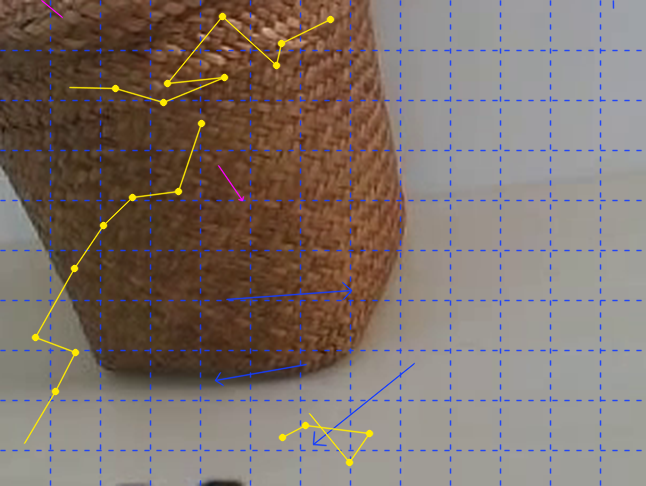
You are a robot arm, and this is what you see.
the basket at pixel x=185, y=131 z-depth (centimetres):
48.4
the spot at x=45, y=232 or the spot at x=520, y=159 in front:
spot at x=45, y=232
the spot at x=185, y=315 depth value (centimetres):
56.0
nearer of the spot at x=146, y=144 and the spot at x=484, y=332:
spot at x=146, y=144
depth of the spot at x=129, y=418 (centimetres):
58.0
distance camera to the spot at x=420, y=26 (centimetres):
65.3
